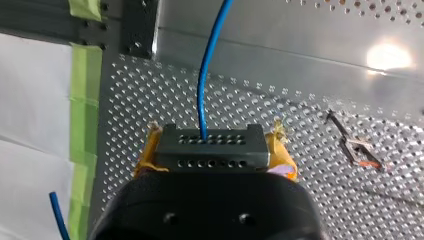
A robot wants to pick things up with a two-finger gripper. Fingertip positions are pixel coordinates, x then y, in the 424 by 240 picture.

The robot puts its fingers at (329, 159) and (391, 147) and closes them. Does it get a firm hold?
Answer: Yes

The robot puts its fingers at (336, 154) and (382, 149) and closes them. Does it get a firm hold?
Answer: Yes

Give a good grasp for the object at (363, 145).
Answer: [[337, 154], [379, 142]]

